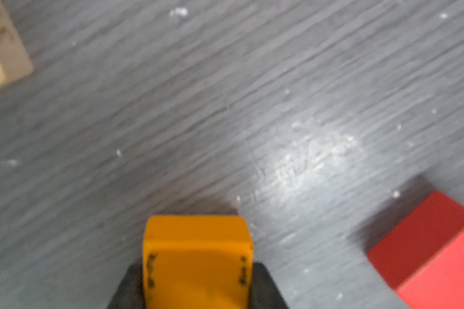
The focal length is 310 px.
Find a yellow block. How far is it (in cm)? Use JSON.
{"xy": [196, 249], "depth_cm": 7.6}
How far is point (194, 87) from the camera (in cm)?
8.5
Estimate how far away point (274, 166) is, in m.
0.091
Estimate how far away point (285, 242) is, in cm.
9.6
